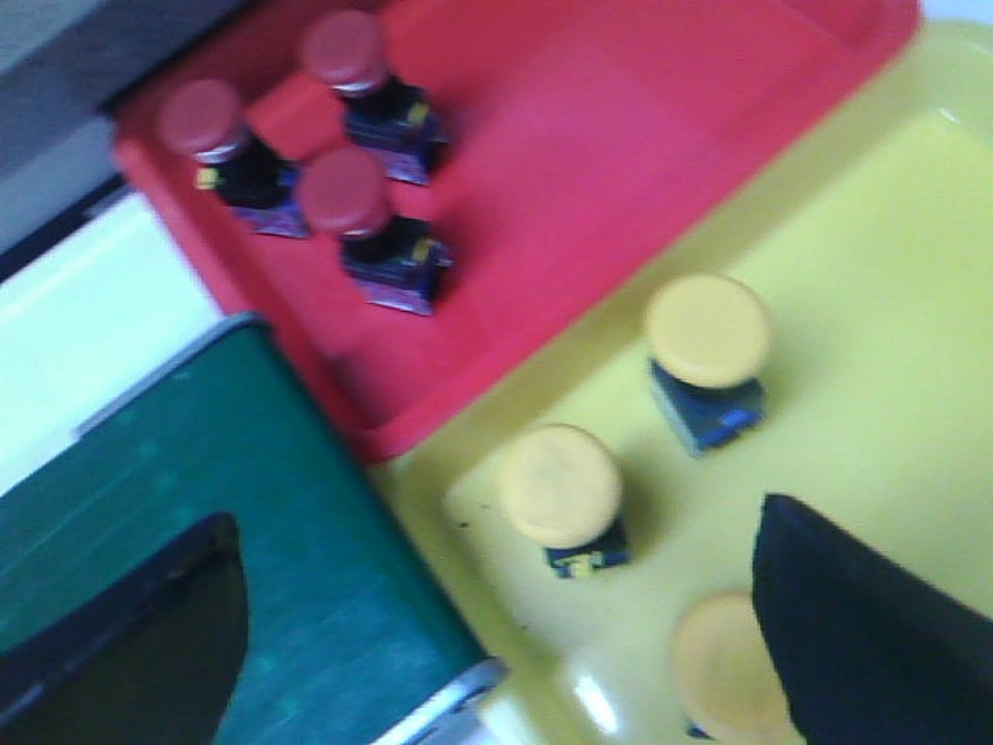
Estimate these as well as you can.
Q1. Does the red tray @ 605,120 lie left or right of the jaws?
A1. Right.

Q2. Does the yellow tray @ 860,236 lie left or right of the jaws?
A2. Right.

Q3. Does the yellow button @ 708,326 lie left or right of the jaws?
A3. Right.

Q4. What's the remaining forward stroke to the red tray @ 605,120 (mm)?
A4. About 290 millimeters.

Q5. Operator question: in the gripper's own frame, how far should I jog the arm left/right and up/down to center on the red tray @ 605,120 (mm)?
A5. Right by 50 millimeters, then up by 47 millimeters.

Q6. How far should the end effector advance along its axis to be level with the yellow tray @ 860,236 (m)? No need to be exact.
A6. About 0.22 meters.

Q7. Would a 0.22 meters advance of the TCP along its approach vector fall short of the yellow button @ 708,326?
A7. No.

